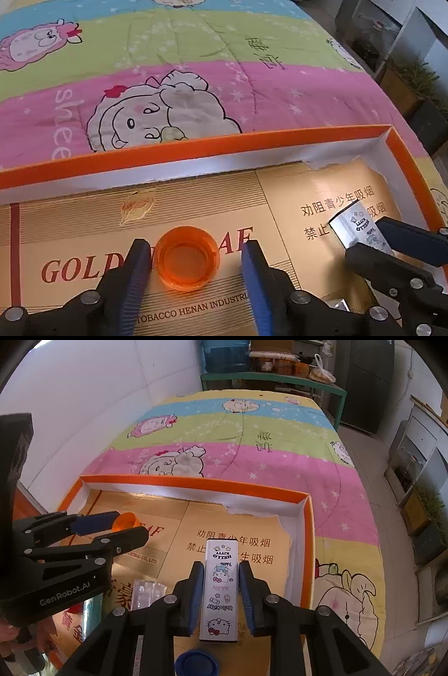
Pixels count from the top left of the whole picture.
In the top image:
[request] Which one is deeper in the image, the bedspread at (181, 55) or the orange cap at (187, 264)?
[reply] the bedspread
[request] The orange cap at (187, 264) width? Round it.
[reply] around 0.03 m
